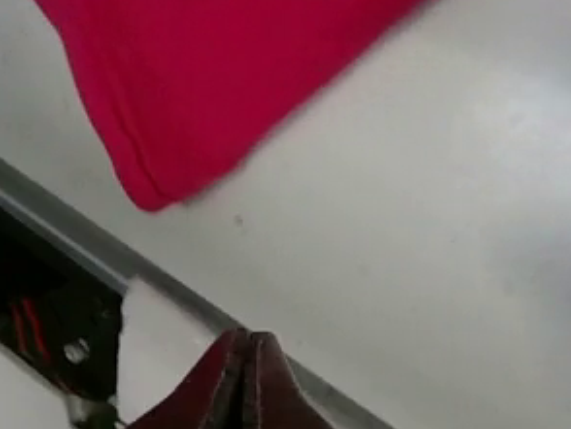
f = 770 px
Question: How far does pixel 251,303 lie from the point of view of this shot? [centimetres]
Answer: Close to 29.5 centimetres.

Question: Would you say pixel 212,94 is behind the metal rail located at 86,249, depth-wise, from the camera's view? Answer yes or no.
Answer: No.

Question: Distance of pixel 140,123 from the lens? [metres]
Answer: 0.287 metres.

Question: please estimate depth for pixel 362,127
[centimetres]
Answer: The depth is 23.2 centimetres.

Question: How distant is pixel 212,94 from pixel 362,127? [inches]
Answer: Looks like 2.2 inches.

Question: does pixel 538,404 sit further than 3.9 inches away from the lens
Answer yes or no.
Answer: Yes.

